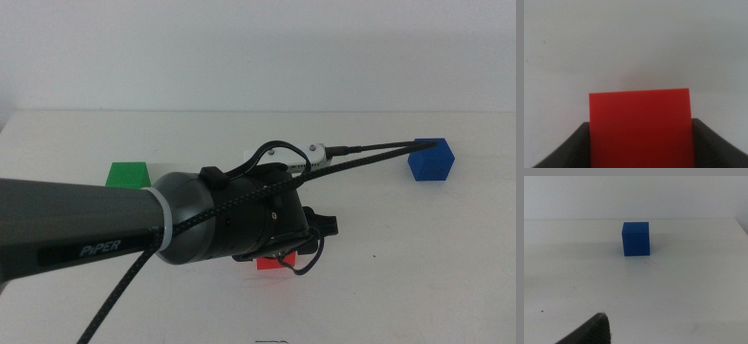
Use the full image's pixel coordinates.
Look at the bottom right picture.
[INFO] viewer distance to the blue cube near (635,239): 44.9 centimeters.
[INFO] the blue cube near (635,239) width: 5.1 centimeters.
